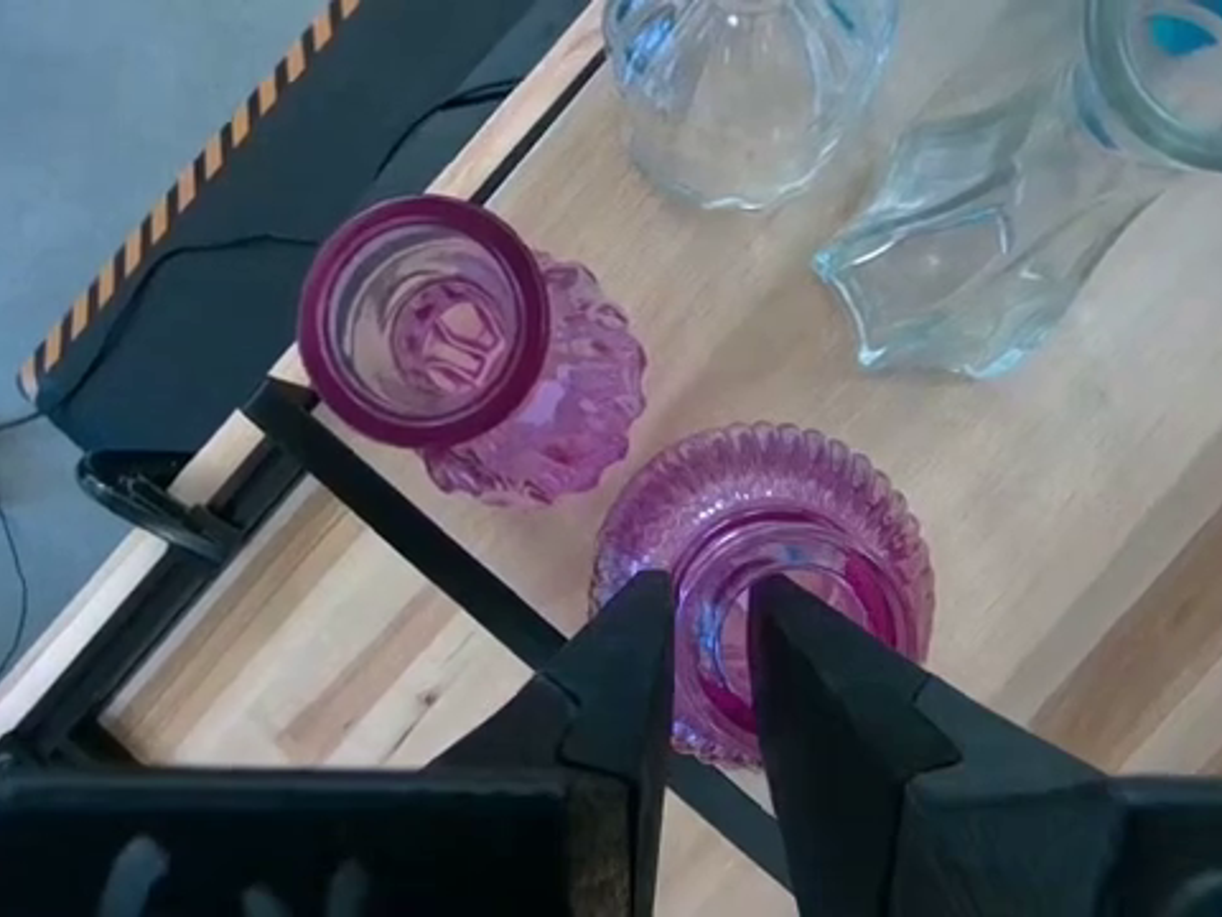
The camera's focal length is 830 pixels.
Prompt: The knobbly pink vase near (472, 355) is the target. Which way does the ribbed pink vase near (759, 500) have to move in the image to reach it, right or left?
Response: Left

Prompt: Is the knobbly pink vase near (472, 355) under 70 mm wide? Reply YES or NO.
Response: YES

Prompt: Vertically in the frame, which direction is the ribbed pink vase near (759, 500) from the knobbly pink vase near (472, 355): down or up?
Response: Down

